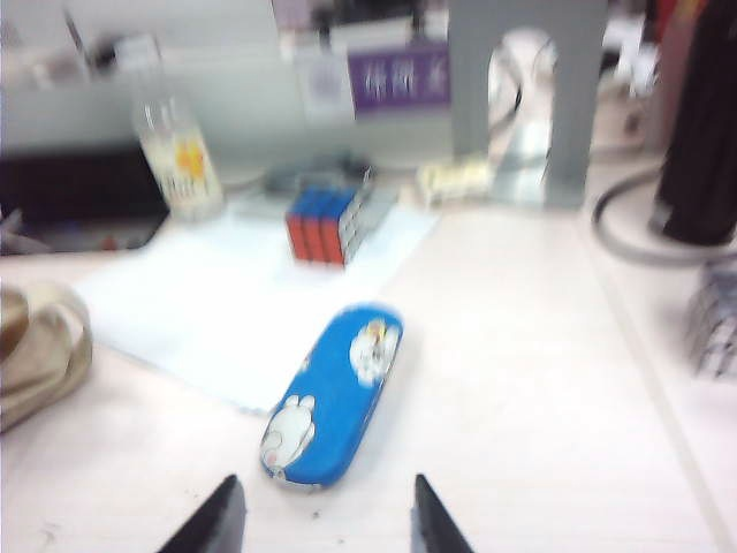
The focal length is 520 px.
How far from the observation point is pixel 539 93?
81.9cm

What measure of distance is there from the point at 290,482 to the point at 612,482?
19.3 centimetres

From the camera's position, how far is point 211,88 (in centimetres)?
62.2

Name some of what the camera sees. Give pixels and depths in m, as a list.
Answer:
- pale pinkish-beige desk (518,381): 0.383 m
- yellow label (174,156): 0.571 m

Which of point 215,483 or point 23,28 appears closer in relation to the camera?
point 215,483

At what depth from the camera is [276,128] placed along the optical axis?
0.648 meters

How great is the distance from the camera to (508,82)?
33.99 inches

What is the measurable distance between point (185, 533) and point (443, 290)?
40.6cm

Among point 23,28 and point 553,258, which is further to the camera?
point 23,28

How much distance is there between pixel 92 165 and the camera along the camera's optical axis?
648 mm

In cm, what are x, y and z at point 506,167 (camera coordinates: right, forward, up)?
(16.1, 64.4, 13.2)

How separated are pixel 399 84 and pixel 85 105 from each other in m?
0.384

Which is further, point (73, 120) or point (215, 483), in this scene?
point (73, 120)

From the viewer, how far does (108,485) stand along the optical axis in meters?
0.355

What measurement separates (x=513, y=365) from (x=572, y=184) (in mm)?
288

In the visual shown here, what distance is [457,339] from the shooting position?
425 mm

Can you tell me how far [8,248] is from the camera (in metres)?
0.630

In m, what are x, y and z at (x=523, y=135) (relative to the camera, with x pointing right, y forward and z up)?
(0.200, 0.709, 0.188)
